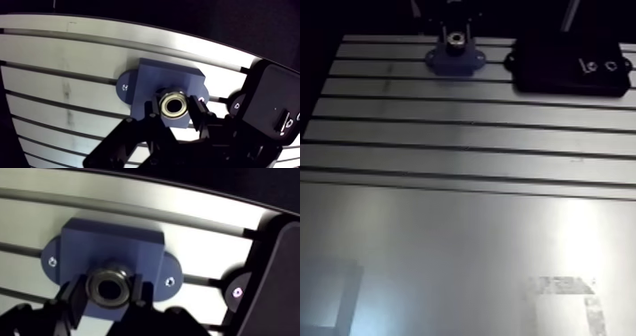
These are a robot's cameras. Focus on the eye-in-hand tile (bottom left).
(1) How far into the scene is the black block at (x=297, y=280), counting from the camera? Tell me briefly.
Solution: Roughly 22 centimetres.
(2) Looking at this photo, what's the depth of the spot at (x=177, y=279)? Tell me briefly.
Solution: Its depth is about 21 centimetres.
(3) What's the depth of the spot at (x=202, y=249) in this frame? Tell me briefly.
Solution: Roughly 21 centimetres.
(4) Is the spot at (x=64, y=325) nearer the camera than the spot at (x=100, y=333), or is it the reverse? Tell me briefly.
Solution: Looks like the spot at (x=64, y=325).
(5) How far back from the lens is the spot at (x=111, y=238)? Tell me briefly.
Solution: I'd estimate 18 centimetres.
(6) How far off is the black block at (x=297, y=280) from the spot at (x=100, y=333)? Tell me briefly.
Solution: Looks like 20 centimetres.
(7) Checking: how far is the spot at (x=64, y=325) from the spot at (x=215, y=202)? Tell me briefly.
Solution: They're about 14 centimetres apart.
(8) Guess how far the spot at (x=215, y=202) is from the lens. Tell me briefly.
Solution: Its depth is about 19 centimetres.
